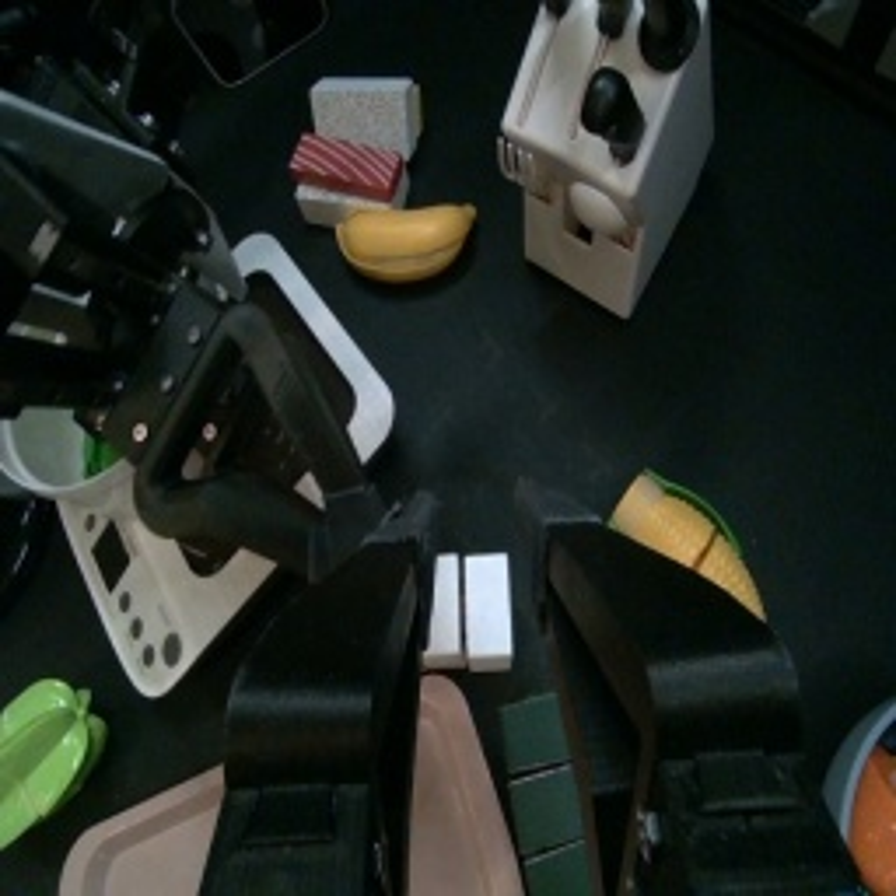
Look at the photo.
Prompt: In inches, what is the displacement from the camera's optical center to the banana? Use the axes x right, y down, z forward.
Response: (-0.8, -3.7, 13.1)

